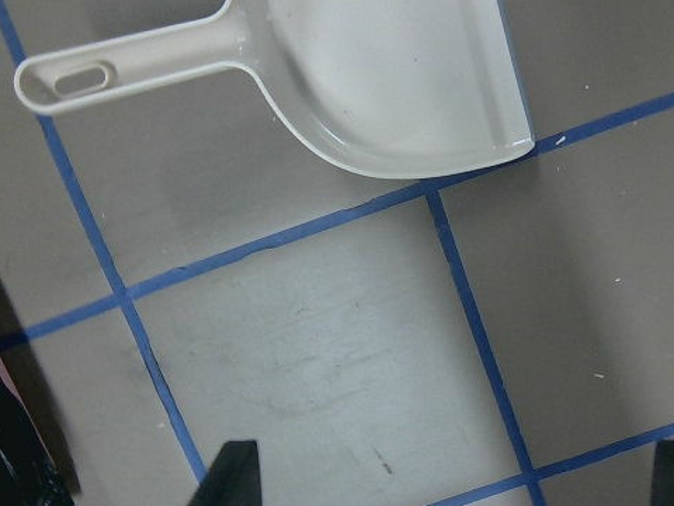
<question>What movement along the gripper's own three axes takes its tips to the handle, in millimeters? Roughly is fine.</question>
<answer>left by 211 mm, up by 113 mm, forward by 254 mm</answer>
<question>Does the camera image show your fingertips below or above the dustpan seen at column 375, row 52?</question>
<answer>below</answer>
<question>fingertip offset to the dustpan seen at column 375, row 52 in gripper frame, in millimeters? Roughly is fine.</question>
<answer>left by 42 mm, up by 134 mm, forward by 319 mm</answer>
